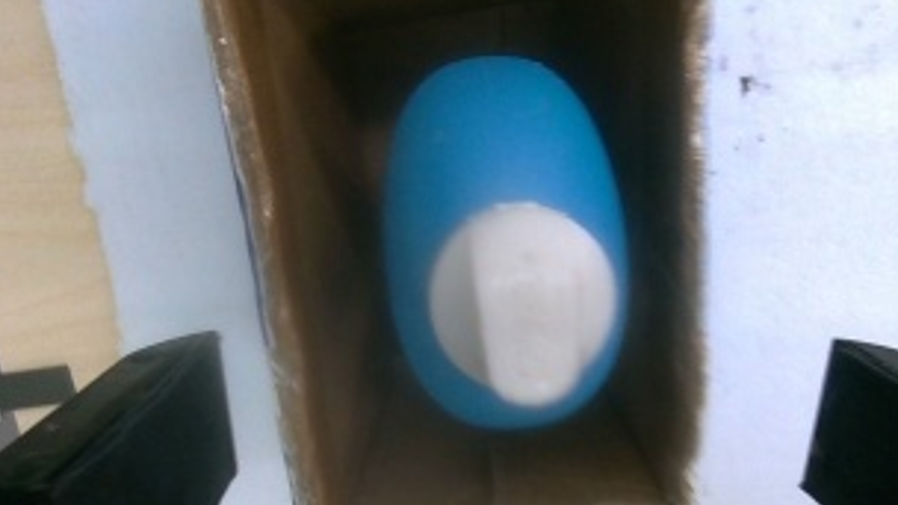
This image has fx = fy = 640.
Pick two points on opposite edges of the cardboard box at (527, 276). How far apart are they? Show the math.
Real span ≈ 9.7 cm
Opposite edges: (258, 276), (698, 276)
Span in the image = 698 - 258 = 440 px
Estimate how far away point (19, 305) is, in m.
0.333
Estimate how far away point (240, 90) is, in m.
0.132
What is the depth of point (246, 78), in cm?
13.3
